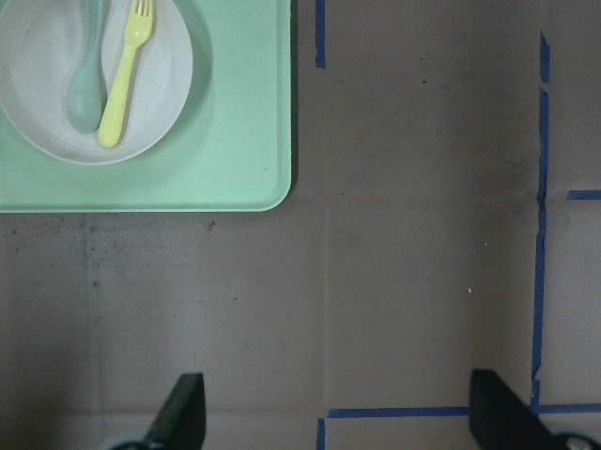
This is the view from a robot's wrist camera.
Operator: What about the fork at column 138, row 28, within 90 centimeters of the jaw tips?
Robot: Yes
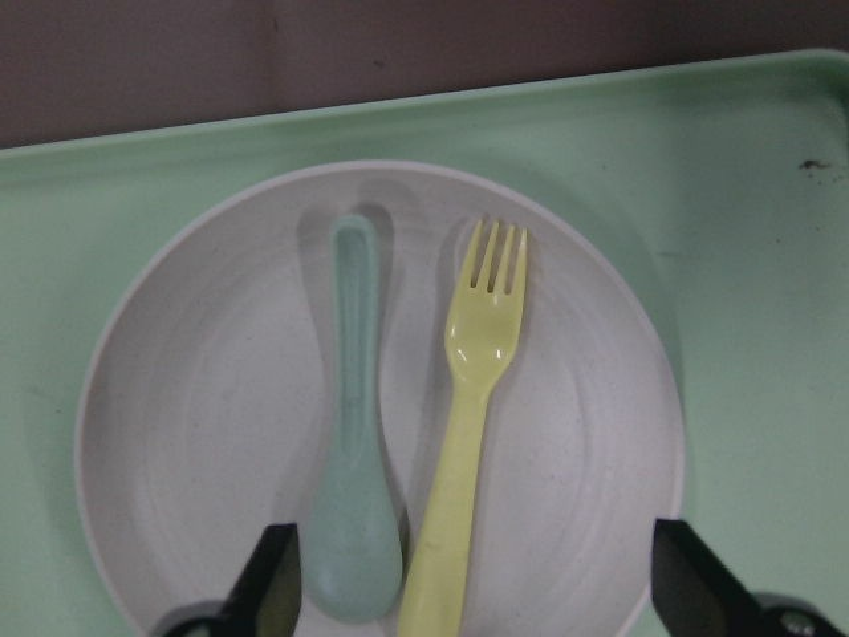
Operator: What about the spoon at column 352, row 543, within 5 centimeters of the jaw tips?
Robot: No
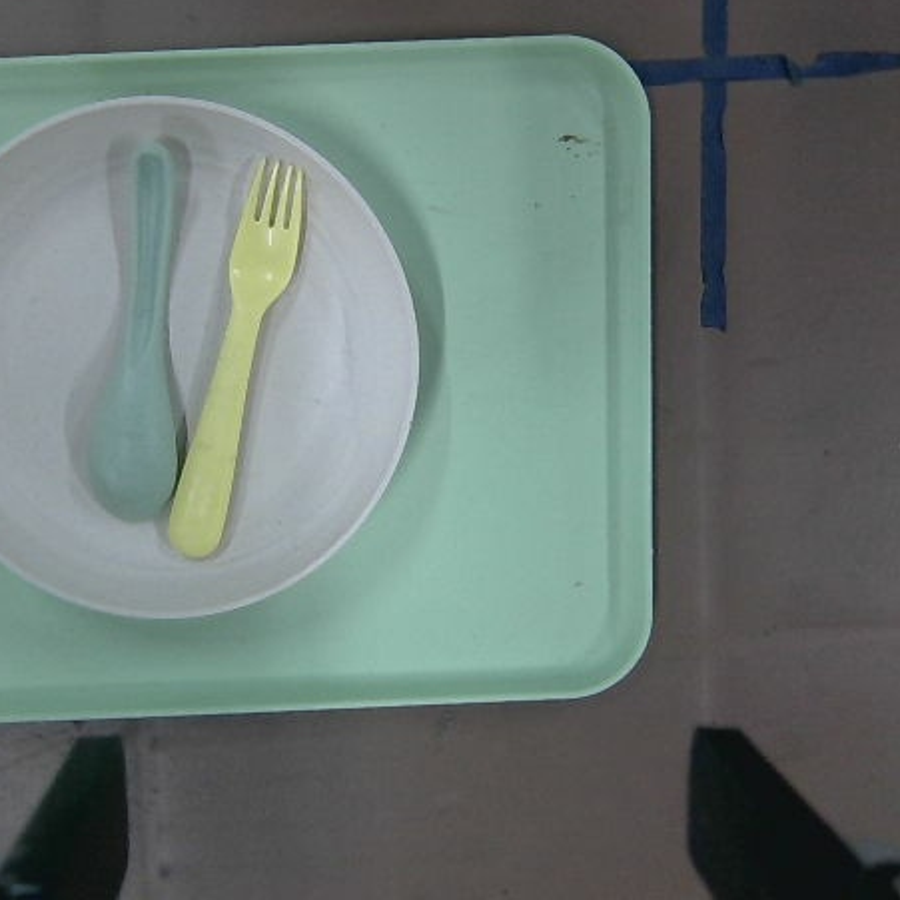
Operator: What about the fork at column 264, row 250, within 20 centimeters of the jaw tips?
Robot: No
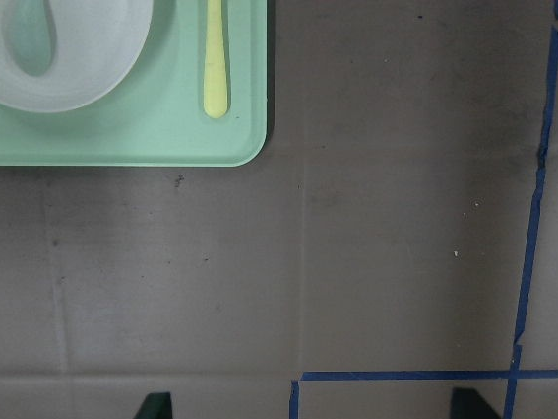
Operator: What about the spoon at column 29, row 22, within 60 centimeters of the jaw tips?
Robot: Yes
